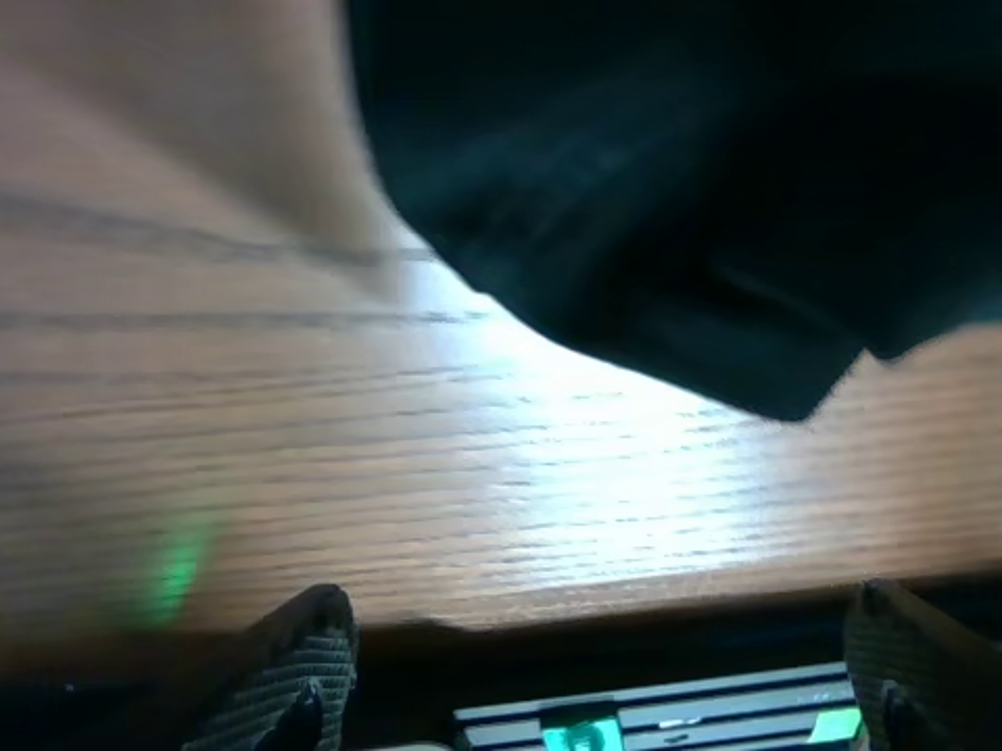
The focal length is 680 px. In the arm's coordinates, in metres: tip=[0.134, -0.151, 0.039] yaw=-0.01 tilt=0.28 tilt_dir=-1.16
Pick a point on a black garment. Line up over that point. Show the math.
Black garment: pixel (752, 186)
Spot straight below the gripper: (568, 374)
Error right in the image ≈ 0.027 m
Error up in the image ≈ 0.043 m
Image right, in the arm's axes = (cos(yaw), sin(yaw)) = (cos(-0.01), sin(-0.01)) = (1.000, -0.010)
Image up, in the arm's axes = (-sin(yaw), cos(yaw)) = (0.010, 1.000)
Move = error right × image right + error up × image up = 0.027 × (1.000, -0.010) + 0.043 × (0.010, 1.000) = (0.027, 0.043) m
Goal = tip + move = (0.134, -0.151) + (0.027, 0.043) = (0.161, -0.108) m
Length of the move = √(0.027² + 0.043²) = 0.051 m
Lined up before moving (within 0.02 m)? 0.051 ≥ 0.02, so no
